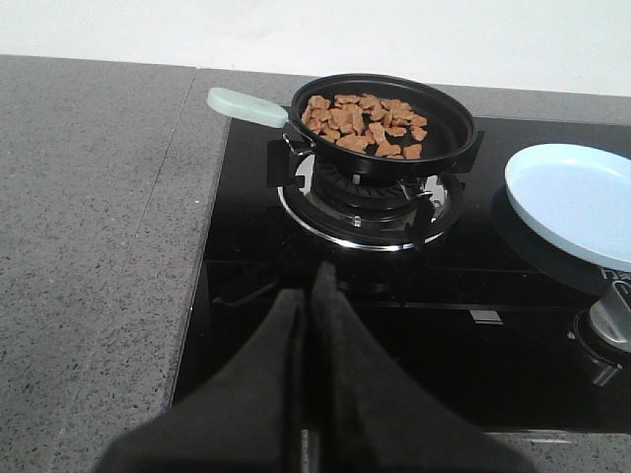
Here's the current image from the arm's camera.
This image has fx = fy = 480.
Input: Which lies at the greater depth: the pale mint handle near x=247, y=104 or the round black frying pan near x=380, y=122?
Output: round black frying pan
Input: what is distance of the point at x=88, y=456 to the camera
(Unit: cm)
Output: 27.7
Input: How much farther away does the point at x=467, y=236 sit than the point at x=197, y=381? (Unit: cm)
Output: 13.1
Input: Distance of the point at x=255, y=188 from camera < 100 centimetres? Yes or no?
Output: Yes
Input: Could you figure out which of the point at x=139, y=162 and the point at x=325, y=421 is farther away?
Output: point at x=139, y=162
